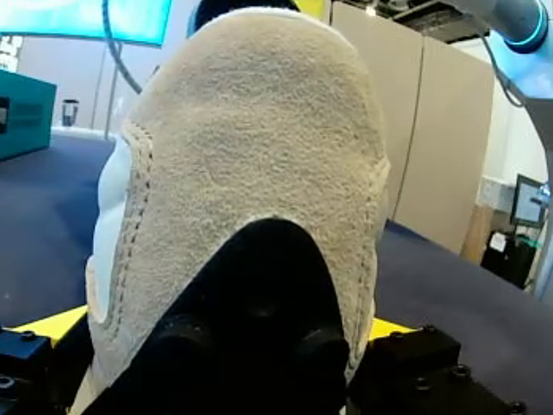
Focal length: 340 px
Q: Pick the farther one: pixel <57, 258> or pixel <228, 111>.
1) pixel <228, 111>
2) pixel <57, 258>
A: 2
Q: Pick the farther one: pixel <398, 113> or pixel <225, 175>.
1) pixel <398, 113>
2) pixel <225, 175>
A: 1
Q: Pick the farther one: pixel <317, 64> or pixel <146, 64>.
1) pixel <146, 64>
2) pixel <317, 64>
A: 1
